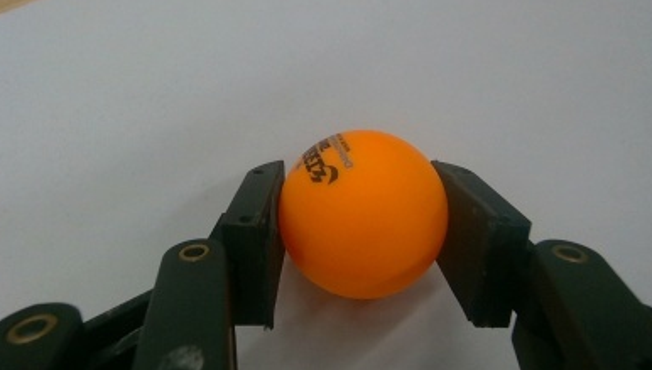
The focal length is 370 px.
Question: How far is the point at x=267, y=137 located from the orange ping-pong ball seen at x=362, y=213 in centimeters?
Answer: 7.5

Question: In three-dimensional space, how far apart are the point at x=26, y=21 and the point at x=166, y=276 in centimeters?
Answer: 16.9

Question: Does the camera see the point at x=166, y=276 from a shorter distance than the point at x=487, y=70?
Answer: yes

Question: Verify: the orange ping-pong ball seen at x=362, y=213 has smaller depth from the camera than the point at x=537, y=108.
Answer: yes

